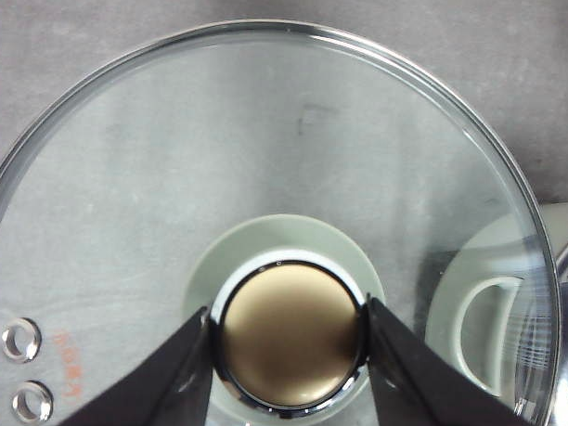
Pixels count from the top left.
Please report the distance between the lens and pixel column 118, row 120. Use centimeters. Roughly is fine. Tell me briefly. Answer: It's 37 cm away.
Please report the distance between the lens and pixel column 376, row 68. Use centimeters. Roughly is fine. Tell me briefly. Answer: It's 18 cm away.
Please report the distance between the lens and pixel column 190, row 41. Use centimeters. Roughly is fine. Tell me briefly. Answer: It's 17 cm away.
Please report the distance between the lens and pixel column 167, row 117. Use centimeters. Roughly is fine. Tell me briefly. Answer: It's 37 cm away.
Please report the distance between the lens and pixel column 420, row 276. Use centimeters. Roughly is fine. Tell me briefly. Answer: It's 38 cm away.
